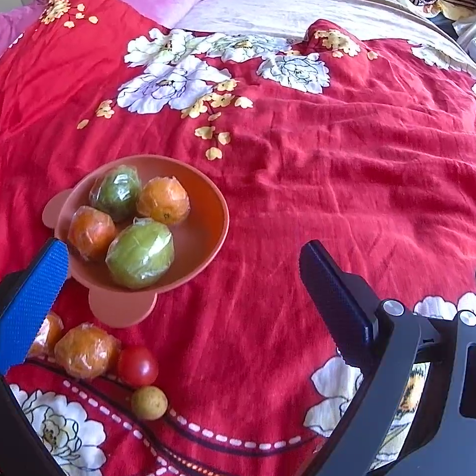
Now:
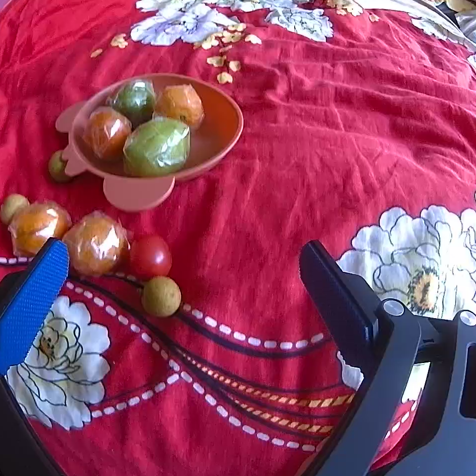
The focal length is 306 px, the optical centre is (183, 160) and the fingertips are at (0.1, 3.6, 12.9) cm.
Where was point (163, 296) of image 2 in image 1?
[149, 406]
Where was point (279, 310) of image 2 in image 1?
[259, 416]
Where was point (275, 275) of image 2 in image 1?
[256, 386]
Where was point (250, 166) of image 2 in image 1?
[236, 270]
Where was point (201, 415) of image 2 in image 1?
out of view
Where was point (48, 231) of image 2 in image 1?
[42, 337]
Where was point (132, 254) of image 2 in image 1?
[121, 363]
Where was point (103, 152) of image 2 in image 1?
[88, 255]
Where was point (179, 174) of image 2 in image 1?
[162, 288]
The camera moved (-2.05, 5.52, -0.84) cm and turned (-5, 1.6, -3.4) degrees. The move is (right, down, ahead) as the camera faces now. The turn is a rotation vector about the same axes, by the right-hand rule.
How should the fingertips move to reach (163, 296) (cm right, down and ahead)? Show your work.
Same point in image 1: (149, 406)
Lens distortion: too large to triangulate
Estimated depth ≈ 15.3 cm
Right of the camera ≈ -1.0 cm
Down from the camera ≈ 7.3 cm
Offset = (right, down, depth) - fingertips = (-1.0, 7.3, 15.3) - (0.1, 3.6, 12.9) = (-1.1, 3.7, 2.4) cm
Would closing now pinch that exact spot? no
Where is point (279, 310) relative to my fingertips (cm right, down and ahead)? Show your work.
Same point in image 1: (259, 416)
Lens distortion: too large to triangulate
Estimated depth ≈ 14.6 cm
Right of the camera ≈ 5.2 cm
Down from the camera ≈ 8.1 cm
Offset = (right, down, depth) - fingertips = (5.2, 8.1, 14.6) - (0.1, 3.6, 12.9) = (5.1, 4.5, 1.7) cm
Would closing now pinch that exact spot? no
